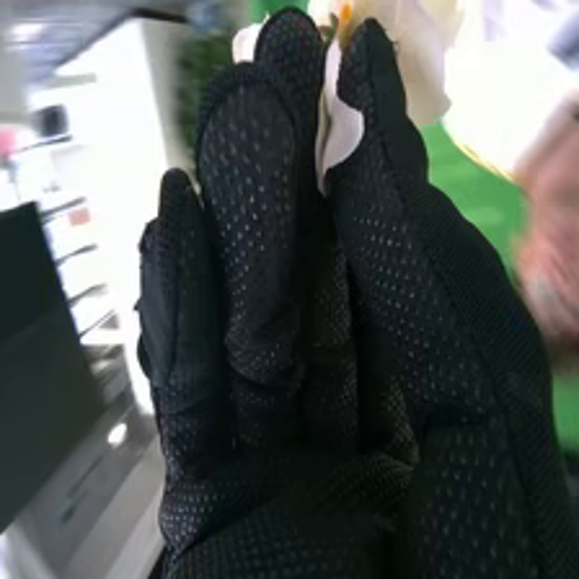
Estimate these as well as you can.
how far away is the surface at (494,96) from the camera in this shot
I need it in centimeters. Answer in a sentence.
From the viewpoint of this photo, the surface at (494,96) is 65.1 centimeters away.
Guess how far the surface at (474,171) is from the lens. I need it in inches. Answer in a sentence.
From where the picture was taken, the surface at (474,171) is about 41.4 inches away.
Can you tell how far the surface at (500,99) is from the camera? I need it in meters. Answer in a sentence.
In camera coordinates, the surface at (500,99) has a depth of 0.648 meters.
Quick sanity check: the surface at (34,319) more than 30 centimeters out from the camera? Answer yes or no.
Yes.
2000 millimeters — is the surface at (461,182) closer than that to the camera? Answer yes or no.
Yes.
